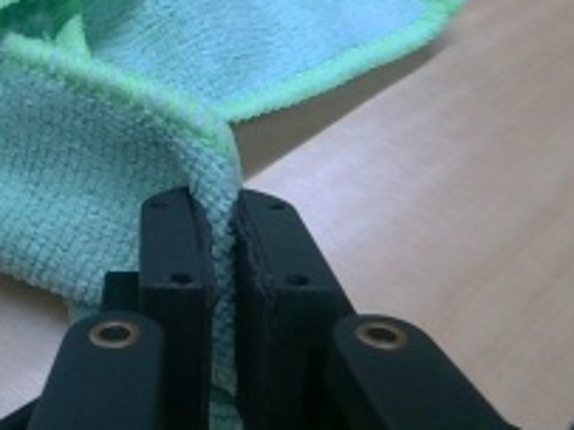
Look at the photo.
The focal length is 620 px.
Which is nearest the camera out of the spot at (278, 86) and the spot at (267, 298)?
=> the spot at (267, 298)
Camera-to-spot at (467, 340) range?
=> 135 mm
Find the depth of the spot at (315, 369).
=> 80 mm
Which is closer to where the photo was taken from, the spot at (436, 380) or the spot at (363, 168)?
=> the spot at (436, 380)
